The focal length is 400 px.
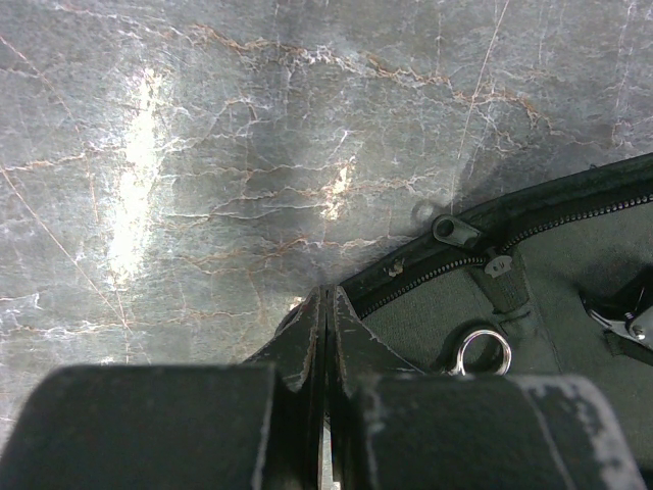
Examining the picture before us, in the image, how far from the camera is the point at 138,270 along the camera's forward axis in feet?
0.442

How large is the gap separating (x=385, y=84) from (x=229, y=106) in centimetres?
4.9

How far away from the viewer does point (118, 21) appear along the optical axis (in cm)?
10.5

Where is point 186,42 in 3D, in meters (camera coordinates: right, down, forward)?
(-0.041, -0.057, 0.110)

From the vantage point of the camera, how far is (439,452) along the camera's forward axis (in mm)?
30

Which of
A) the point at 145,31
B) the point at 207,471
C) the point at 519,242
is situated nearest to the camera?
the point at 207,471

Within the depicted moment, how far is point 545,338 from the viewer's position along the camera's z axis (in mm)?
179

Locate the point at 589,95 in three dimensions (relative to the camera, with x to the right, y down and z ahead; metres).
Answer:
(0.093, -0.055, 0.143)

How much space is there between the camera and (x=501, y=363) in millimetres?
179

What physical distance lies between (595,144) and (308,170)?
11.2 centimetres

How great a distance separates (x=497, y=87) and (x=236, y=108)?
87 millimetres

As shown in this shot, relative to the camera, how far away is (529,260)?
16.3cm

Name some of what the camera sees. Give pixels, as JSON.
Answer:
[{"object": "small silver ring", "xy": [482, 352]}]

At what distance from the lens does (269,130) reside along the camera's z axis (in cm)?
12.5

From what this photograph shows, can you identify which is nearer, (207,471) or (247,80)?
(207,471)

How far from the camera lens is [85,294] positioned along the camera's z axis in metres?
0.134

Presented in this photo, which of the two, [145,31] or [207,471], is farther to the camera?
[145,31]

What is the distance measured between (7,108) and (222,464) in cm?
12.4
